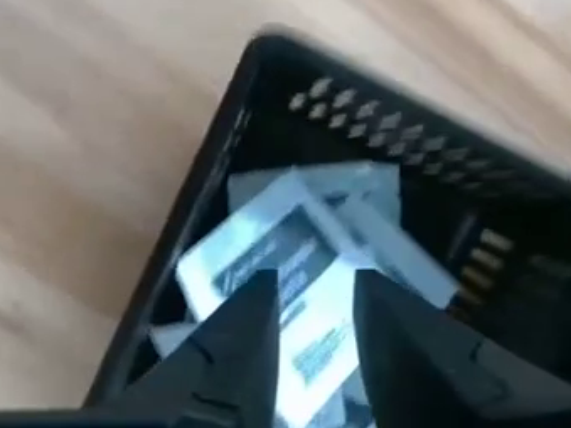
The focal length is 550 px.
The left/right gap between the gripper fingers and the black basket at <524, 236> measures 0.071 m right.
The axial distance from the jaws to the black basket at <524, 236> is 0.061 m.
